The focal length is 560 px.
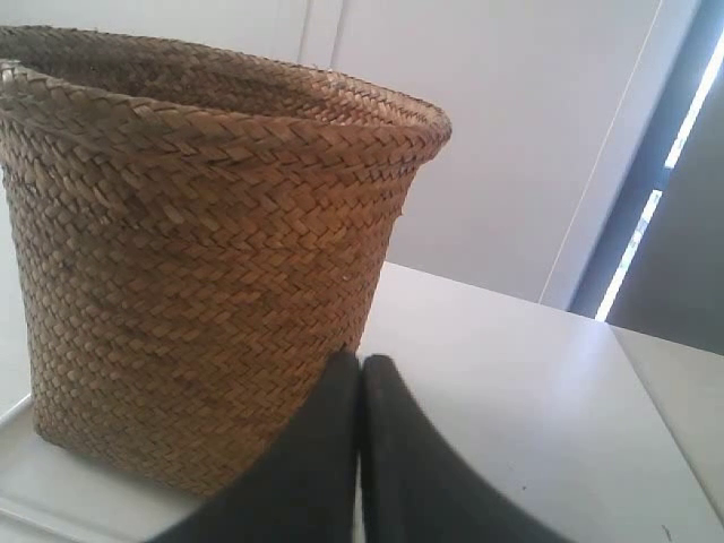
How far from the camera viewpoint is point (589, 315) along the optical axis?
1048 millimetres

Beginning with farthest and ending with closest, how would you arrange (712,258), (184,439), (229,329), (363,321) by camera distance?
(712,258)
(363,321)
(184,439)
(229,329)

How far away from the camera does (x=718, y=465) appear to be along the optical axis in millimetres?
498

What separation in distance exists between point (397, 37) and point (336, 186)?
76.4cm

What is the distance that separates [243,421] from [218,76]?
0.269 meters

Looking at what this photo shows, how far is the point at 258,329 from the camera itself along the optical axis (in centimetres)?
28.4

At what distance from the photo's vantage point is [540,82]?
93.4 centimetres

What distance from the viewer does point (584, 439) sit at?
490 millimetres

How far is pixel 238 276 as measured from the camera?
0.870 feet

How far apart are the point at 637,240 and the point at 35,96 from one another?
95.9 cm

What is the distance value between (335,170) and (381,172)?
3.0 centimetres

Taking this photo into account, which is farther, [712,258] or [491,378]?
[712,258]

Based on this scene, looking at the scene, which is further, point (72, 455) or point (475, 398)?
point (475, 398)

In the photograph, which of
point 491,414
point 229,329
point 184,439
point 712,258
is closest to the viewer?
point 229,329

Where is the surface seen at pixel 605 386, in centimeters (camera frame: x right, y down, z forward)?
(25.4, 14.4, 58.3)

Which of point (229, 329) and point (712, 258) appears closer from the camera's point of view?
point (229, 329)

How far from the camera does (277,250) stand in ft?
0.863

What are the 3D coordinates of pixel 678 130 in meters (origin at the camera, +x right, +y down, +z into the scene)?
(0.523, -0.194, 0.929)

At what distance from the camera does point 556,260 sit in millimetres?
1026

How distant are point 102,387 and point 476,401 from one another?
12.70 inches

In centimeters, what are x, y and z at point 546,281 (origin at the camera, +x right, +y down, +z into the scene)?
(34.6, 6.2, 104.2)

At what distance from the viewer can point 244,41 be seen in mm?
973

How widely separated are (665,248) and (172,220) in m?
0.906
